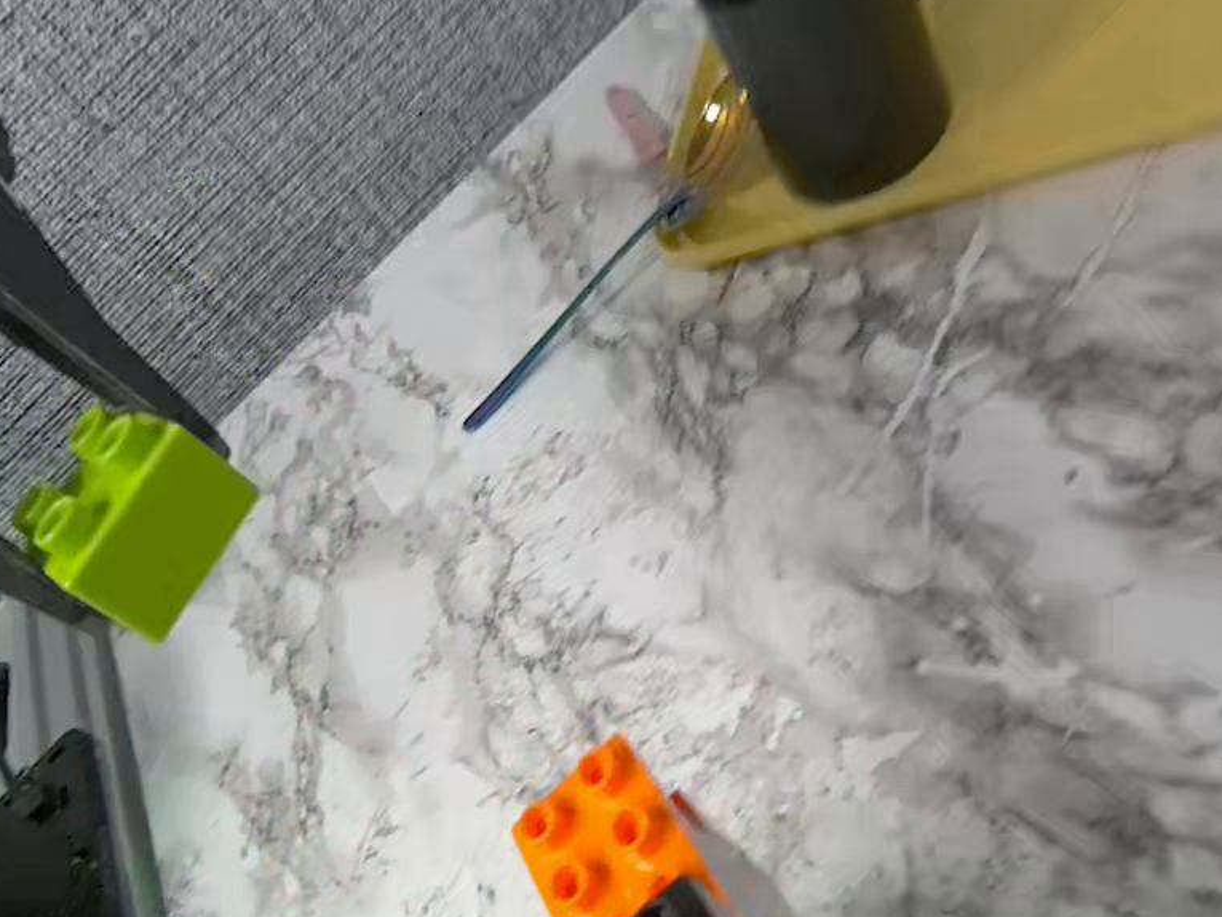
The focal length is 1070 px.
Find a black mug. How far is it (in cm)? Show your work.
Pixel: (821, 39)
Edges: (731, 76), (918, 6)
Size in the image = √((918 − 731)² + (76 − 6)²) = 200 px
Actual size ≈ 7.8 cm
Distance = focal length × actual size / size in the image = 1070 × 7.8 / 200 = 41.7 cm
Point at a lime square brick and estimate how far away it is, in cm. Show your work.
Pixel: (139, 518)
Edges: (77, 597), (188, 433)
Size in the image = √((188 − 77)² + (597 − 433)²) = 198 px
Actual size ≈ 3.1 cm
Distance = focal length × actual size / size in the image = 1070 × 3.1 / 198 = 16.8 cm
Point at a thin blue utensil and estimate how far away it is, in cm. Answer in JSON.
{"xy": [566, 320], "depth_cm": 54.4}
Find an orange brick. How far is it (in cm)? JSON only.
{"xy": [603, 850], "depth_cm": 22.2}
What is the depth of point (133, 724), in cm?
58.1
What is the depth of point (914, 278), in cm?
44.3
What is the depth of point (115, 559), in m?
0.178
